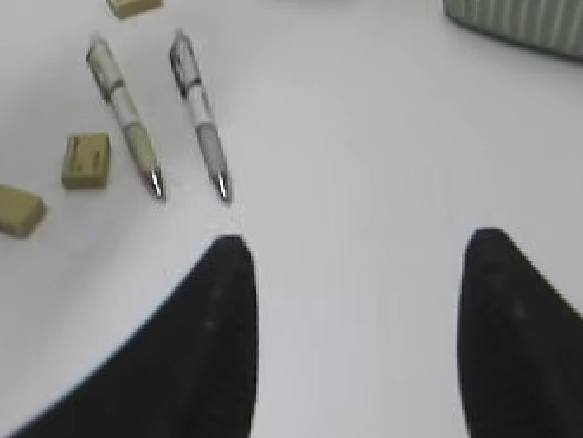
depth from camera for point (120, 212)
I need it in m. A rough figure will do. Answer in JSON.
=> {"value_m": 0.45}
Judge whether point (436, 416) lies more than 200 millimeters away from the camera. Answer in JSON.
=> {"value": true}
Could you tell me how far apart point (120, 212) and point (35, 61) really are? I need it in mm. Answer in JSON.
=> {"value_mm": 135}
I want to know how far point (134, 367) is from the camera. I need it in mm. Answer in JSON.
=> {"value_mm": 87}
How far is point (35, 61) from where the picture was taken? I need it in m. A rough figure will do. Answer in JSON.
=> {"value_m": 0.52}
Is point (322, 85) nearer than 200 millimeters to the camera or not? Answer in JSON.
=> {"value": false}
